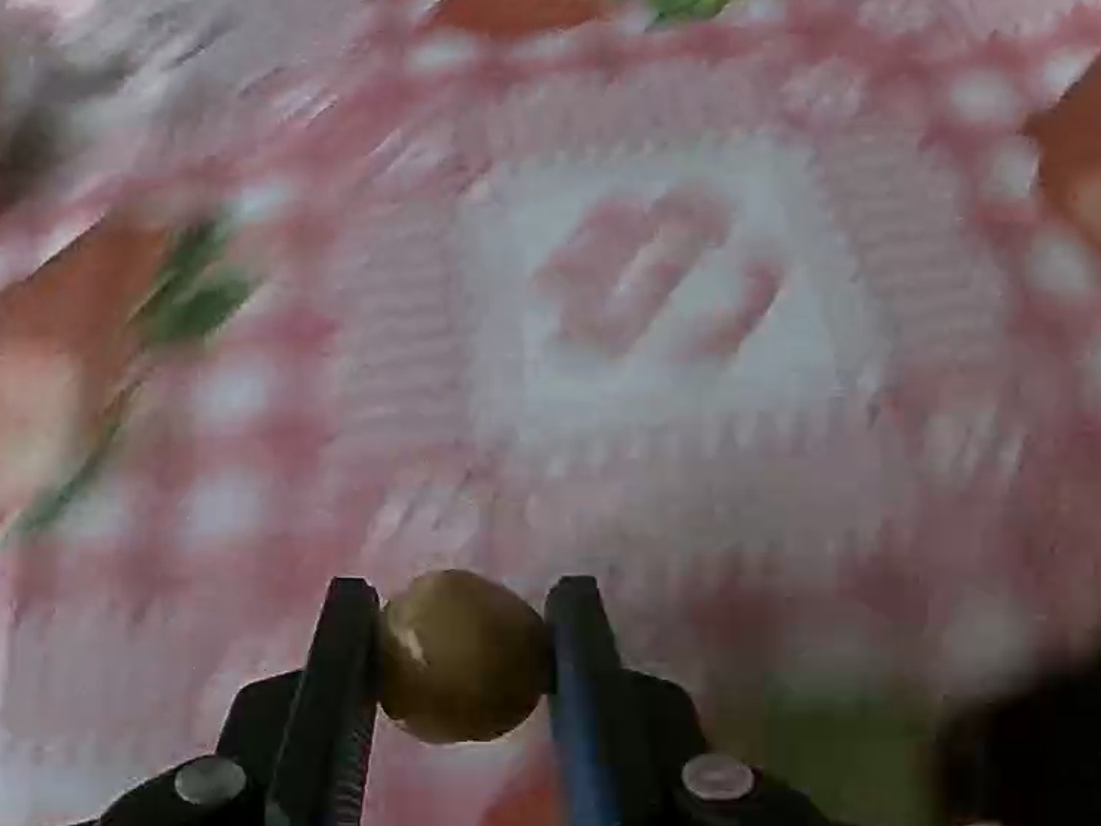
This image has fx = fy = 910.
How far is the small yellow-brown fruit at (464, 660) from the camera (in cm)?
11.2
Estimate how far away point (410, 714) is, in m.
0.10
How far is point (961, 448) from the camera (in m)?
0.14
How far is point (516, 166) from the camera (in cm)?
20.2
